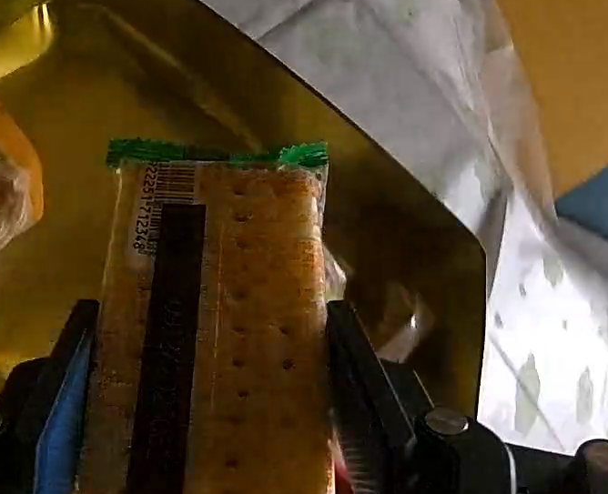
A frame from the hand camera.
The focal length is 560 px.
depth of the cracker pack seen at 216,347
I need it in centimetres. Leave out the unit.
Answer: 10.6
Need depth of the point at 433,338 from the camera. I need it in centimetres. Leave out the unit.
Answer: 29.9
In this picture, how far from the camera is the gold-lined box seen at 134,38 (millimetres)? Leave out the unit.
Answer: 252
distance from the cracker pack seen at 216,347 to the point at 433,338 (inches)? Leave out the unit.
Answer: 8.5
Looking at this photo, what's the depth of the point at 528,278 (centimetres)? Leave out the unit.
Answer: 45.7
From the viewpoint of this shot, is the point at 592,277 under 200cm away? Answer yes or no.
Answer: yes
